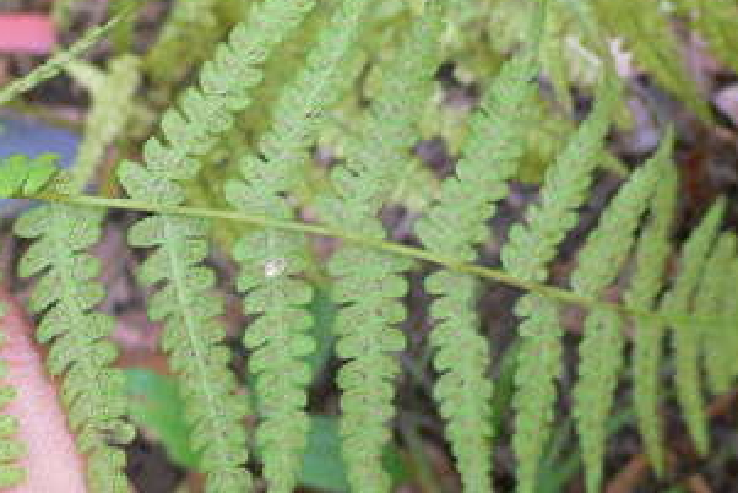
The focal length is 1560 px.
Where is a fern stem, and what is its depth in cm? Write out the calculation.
Location: (359, 241)
Opposite edges: (40, 192), (668, 315)
Apparent span = √((668 - 40)² + (315 - 192)²) = 640 px
True span ≈ 9.8 cm
Depth = focal length · true span / apparent span = 1560 · 9.8 / 640 = 23.9 cm
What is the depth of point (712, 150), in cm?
38.2
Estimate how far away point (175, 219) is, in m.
0.247
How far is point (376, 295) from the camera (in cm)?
24.0
